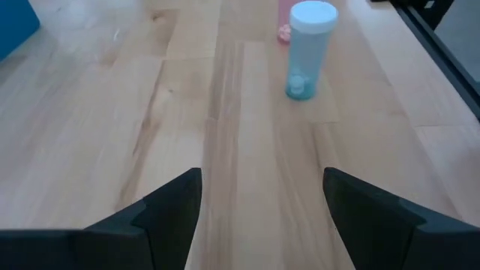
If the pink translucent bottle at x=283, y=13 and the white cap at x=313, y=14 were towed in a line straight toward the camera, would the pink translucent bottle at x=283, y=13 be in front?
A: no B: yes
A
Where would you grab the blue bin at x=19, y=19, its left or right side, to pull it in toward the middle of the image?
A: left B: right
B
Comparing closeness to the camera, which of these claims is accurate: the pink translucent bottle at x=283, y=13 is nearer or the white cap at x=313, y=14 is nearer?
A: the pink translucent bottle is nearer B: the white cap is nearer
B
